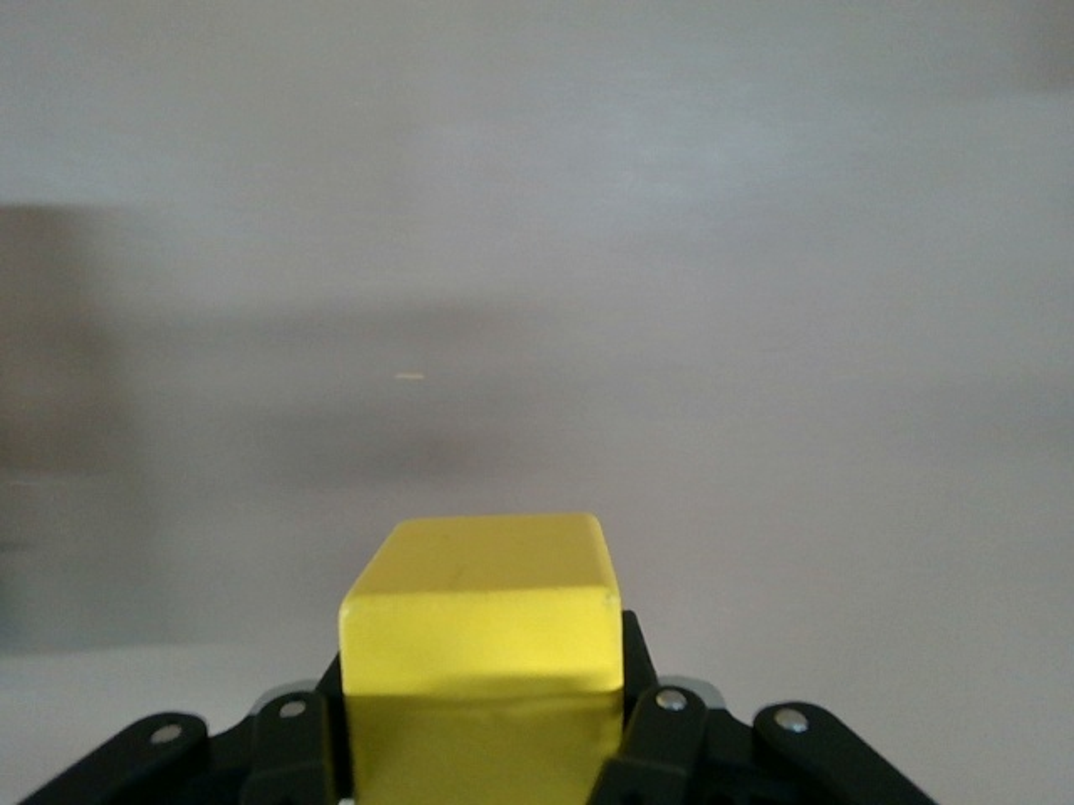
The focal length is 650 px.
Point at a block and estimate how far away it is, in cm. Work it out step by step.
Position in the image: (482, 621)
Edges: (342, 666), (621, 657)
Span in the image = √((621 - 342)² + (666 - 657)²) = 279 px
Actual span ≈ 5.2 cm
Distance = focal length × actual span / span in the image = 650 × 5.2 / 279 = 12.1 cm
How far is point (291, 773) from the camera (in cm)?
9.0
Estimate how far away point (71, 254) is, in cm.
45.2
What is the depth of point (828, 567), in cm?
50.1
